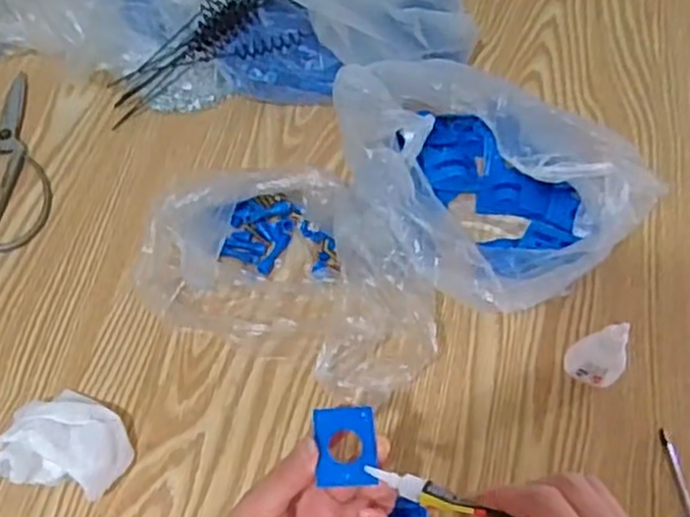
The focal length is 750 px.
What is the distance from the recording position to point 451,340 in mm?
544

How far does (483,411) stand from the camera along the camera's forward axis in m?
0.52

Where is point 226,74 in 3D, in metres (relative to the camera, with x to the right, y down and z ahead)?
(-0.102, -0.156, 0.637)

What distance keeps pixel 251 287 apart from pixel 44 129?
0.826ft

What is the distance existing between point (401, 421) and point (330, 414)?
0.13m

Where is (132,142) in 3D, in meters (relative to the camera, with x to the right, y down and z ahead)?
(-0.183, -0.098, 0.632)

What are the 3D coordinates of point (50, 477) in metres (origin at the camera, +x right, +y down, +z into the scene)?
(-0.185, 0.137, 0.455)

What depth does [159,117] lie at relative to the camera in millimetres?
646

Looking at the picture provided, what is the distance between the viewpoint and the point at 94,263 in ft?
1.88

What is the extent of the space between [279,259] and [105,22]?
0.27 meters

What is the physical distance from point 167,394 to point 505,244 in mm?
271

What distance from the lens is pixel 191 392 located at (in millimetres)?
520

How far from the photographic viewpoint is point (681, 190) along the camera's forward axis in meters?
0.61

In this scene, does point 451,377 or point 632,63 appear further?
point 632,63

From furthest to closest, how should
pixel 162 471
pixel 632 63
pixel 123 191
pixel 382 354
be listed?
1. pixel 632 63
2. pixel 123 191
3. pixel 382 354
4. pixel 162 471

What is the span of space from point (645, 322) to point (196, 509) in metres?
0.34

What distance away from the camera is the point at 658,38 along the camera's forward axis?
2.304 feet

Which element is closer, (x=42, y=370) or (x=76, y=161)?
(x=42, y=370)

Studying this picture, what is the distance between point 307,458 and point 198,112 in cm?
37.2

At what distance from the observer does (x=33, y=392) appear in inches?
20.33

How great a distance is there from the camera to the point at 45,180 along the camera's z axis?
2.007 feet

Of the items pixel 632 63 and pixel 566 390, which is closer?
pixel 566 390

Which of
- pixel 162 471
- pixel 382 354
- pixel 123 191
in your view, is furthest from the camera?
pixel 123 191
